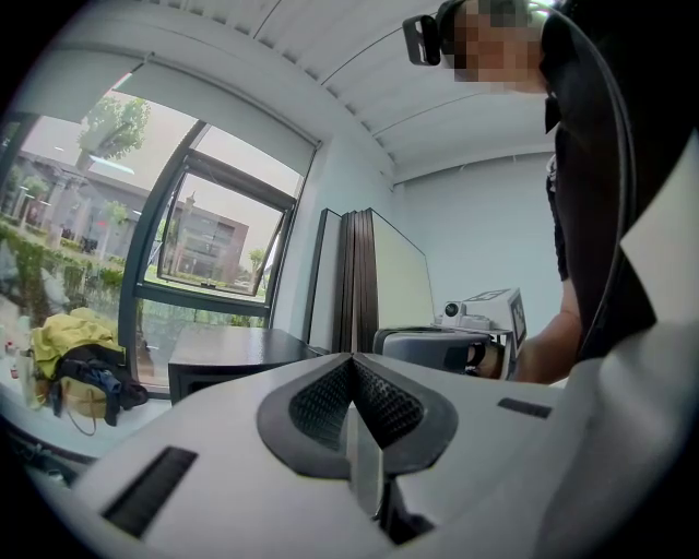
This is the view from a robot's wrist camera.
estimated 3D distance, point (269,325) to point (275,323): 7.7 cm.
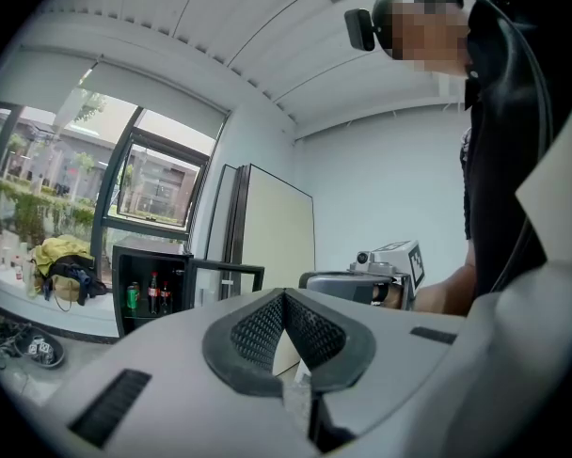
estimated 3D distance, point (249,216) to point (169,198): 99.9 cm.
